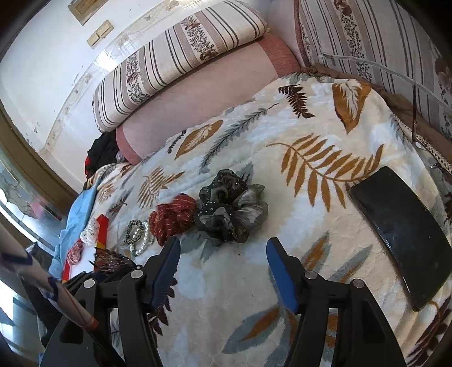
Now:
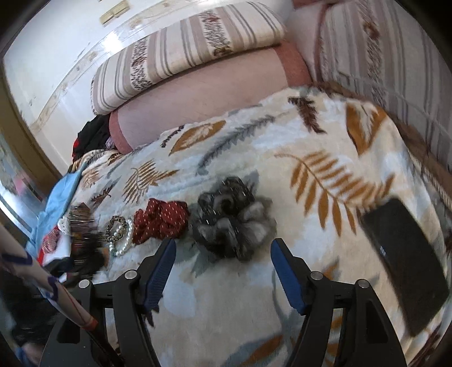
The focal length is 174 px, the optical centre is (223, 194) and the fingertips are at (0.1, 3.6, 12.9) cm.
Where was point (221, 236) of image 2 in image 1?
[219, 223]
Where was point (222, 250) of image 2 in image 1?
[221, 235]
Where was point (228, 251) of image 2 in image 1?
[226, 235]
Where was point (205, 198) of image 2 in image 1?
[204, 192]
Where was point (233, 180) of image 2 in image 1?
[226, 173]
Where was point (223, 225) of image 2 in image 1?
[219, 213]
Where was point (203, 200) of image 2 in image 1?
[203, 194]
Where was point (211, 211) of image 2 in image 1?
[209, 202]
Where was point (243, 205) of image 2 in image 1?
[237, 193]
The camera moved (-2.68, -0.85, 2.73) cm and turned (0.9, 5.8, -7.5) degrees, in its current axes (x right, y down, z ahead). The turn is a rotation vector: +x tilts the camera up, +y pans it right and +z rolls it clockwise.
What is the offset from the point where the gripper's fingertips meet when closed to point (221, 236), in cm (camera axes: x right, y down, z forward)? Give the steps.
In image 1: (219, 223)
Lens distortion: small
Without the rotation = (219, 223) rotated by (-0.9, -5.8, 7.5) degrees = (197, 224)
Parallax in x = 197 - 221 = -24 px
Pixels from centre = 197 - 223 = -26 px
Depth = (focal length * move right - pixels from centre * move ahead) / parallax = (174 * (-2.68) - (-26) * 2.73) / (-24) = (-466.32 - (-70.98)) / (-24) = -395.34 / (-24) = 16.5 cm
Right of the camera = (x - centre x) * depth / focal length = (221 - 223) * 16.5 / 174 = -0.2 cm
Down from the camera = (y - centre y) * depth / focal length = (236 - 194) * 16.5 / 174 = 4.0 cm
Offset = (right, down, depth) - fingertips = (-0.2, 4.0, 16.5) - (0.1, 3.6, 12.9) = (-0.3, 0.4, 3.6) cm
Is that point where the fingertips would close? no
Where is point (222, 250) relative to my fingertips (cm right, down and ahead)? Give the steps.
In image 1: (221, 235)
Lens distortion: small
Without the rotation = (221, 235) rotated by (-0.9, -5.8, 7.5) degrees = (198, 236)
Parallax in x = 198 - 222 = -24 px
Pixels from centre = 198 - 223 = -25 px
Depth = (focal length * move right - pixels from centre * move ahead) / parallax = (174 * (-2.68) - (-25) * 2.73) / (-24) = (-466.32 - (-68.25)) / (-24) = -398.07 / (-24) = 16.6 cm
Right of the camera ~ -0.1 cm
Down from the camera ~ 5.5 cm
Offset = (right, down, depth) - fingertips = (-0.1, 5.5, 16.6) - (0.1, 3.6, 12.9) = (-0.2, 1.9, 3.7) cm
Is that point where the fingertips would close? no
